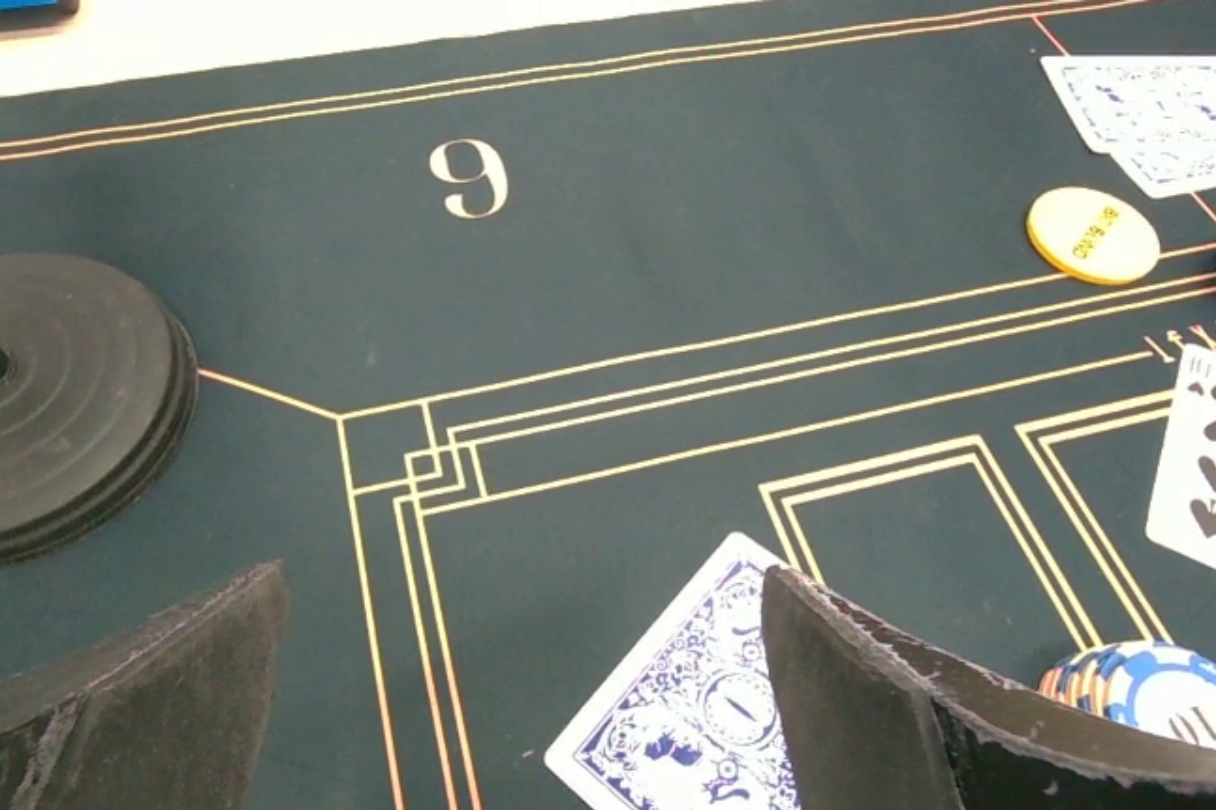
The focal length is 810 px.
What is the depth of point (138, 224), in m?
0.295
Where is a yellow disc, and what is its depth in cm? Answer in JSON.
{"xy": [1092, 235], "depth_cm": 30.5}
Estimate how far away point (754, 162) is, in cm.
32.3
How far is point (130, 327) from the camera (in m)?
0.250
